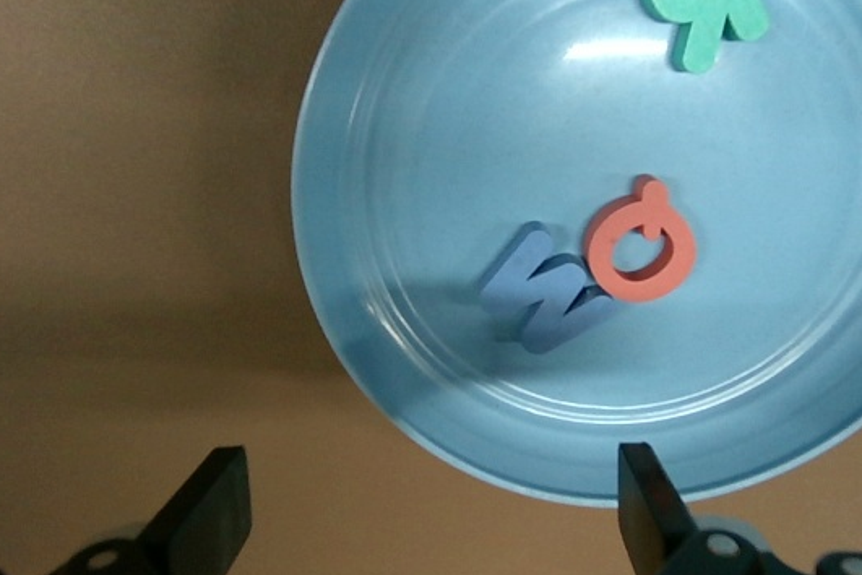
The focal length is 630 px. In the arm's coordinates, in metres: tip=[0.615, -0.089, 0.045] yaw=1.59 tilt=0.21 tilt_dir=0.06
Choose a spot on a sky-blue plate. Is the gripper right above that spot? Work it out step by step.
Sky-blue plate: pixel (439, 75)
Where the gripper would land: (439, 379)
Error right in the image ≈ 0.003 m
Error up in the image ≈ 0.092 m
Image right, in the arm's axes = (cos(yaw), sin(yaw)) = (cos(1.59), sin(1.59)) = (-0.019, 1.000)
Image up, in the arm's axes = (-sin(yaw), cos(yaw)) = (-1.000, -0.019)
Move = error right · image right + error up · image up = 0.003 · (-0.019, 1.000) + 0.092 · (-1.000, -0.019) = (-0.092, 0.001) m
New position = tip + move = (0.615, -0.089) + (-0.092, 0.001) = (0.523, -0.088) m
Distance to move = √((-0.092)² + 0.001²) = 0.092 m
Lined up (within 0.02 m)? 0.092 ≥ 0.02, so no
